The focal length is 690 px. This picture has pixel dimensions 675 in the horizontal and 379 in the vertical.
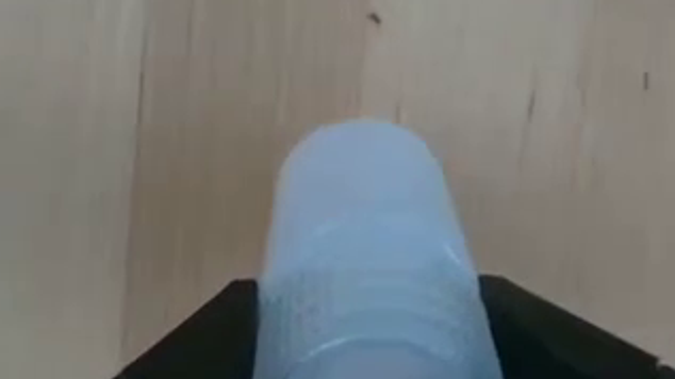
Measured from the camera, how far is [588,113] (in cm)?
15.0

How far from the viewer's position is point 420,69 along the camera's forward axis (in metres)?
0.15

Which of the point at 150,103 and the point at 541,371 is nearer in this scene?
the point at 541,371

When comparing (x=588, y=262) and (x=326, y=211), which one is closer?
(x=326, y=211)

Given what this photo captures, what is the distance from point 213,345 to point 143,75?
3.34 inches

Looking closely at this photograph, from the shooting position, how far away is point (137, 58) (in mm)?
148

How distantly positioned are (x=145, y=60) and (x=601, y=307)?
113 millimetres

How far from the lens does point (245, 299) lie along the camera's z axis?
0.10 meters

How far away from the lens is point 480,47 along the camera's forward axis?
14.8cm

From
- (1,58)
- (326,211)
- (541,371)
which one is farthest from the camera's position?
(1,58)

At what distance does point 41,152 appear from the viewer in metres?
0.15

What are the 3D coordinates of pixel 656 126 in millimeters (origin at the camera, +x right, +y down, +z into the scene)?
(68, -13, 151)

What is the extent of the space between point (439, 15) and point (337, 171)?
0.153 ft

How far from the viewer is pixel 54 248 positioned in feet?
0.50

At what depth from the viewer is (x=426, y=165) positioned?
0.439 ft

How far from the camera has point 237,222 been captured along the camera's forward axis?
151 millimetres

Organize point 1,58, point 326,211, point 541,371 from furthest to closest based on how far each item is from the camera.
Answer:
point 1,58 > point 326,211 > point 541,371

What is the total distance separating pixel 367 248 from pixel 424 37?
0.220 feet

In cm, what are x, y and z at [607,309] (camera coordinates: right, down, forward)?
(5.9, 2.6, 15.4)

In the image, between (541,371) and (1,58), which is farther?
(1,58)

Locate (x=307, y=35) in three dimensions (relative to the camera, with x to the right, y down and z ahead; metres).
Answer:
(-0.006, -0.033, 0.148)

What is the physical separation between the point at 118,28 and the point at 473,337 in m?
0.10

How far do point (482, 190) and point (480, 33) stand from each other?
3.3 centimetres
